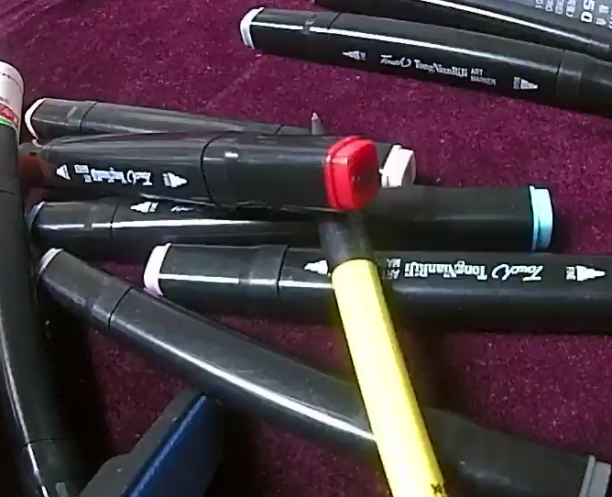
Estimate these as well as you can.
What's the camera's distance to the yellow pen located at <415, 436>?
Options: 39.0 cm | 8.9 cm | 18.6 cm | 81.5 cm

8.9 cm

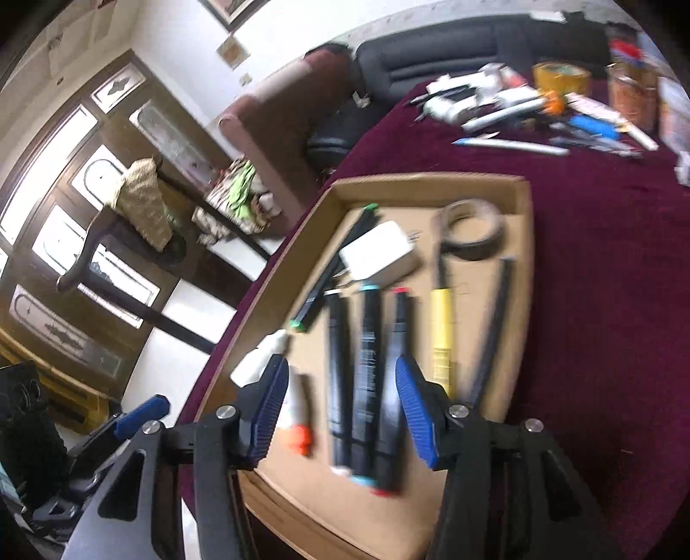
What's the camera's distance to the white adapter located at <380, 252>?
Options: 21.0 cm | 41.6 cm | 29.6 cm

21.0 cm

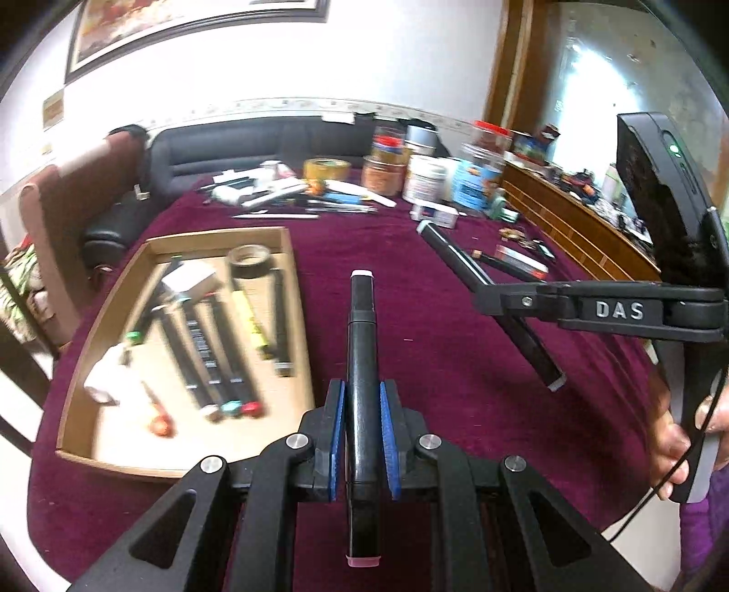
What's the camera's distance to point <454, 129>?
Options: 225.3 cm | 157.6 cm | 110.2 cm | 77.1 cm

157.6 cm

